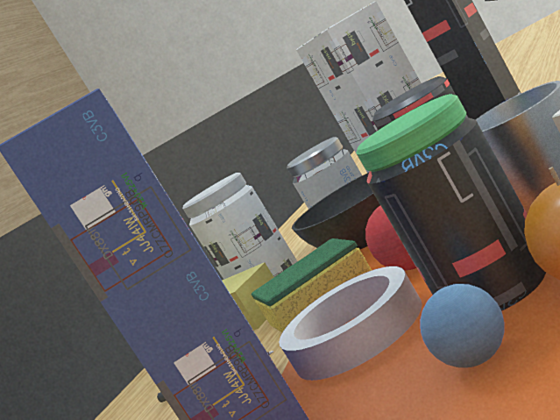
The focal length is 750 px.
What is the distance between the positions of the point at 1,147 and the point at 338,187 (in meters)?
0.482

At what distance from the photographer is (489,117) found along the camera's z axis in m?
0.534

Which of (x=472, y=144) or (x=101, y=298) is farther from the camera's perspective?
(x=472, y=144)

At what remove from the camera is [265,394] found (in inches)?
15.97

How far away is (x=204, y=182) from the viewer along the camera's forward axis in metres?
1.306

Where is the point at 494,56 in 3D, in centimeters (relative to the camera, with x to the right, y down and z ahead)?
(20.9, -15.0, 72.8)

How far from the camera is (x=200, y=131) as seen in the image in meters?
1.357

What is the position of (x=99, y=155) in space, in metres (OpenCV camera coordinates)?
(-0.090, -0.027, 0.383)

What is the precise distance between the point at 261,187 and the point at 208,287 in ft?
3.454

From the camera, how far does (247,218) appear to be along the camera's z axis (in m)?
0.757

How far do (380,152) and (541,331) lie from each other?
12.8 centimetres

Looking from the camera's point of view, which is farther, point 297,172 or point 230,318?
point 297,172

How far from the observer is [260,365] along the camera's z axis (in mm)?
404

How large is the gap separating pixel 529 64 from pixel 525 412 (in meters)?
0.969

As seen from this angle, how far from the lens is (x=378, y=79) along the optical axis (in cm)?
76.3

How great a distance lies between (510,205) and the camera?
422 millimetres

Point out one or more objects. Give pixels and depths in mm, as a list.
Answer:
- ball [462, 325]: 366 mm
- jar [237, 229]: 754 mm
- sponge [309, 281]: 608 mm

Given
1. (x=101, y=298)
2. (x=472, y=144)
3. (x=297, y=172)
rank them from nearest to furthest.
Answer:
(x=101, y=298) < (x=472, y=144) < (x=297, y=172)
